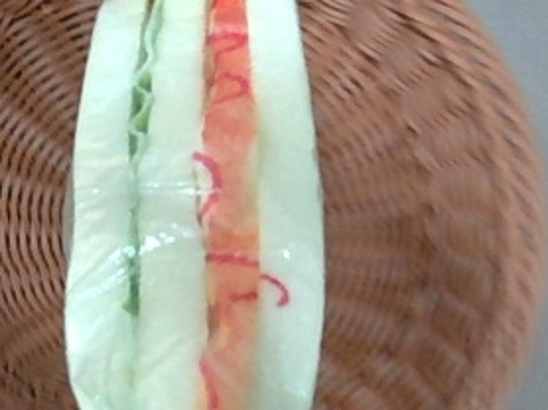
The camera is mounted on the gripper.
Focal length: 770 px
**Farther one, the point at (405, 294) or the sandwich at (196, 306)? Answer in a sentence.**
Between the point at (405, 294) and the sandwich at (196, 306), the greater distance from the camera belongs to the point at (405, 294).

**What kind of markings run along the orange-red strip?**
There are thin, curly pinkish-red squiggles along it.

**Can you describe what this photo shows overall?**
A sandwich in what looks like clear plastic wrap sits upright in the frame, with pale bread layers, a thin green filling on the left and an orange-red filling on the right. Behind it is a round brown woven basket, with a plain grey surface visible at the right edge.

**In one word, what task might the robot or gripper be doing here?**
Grasping

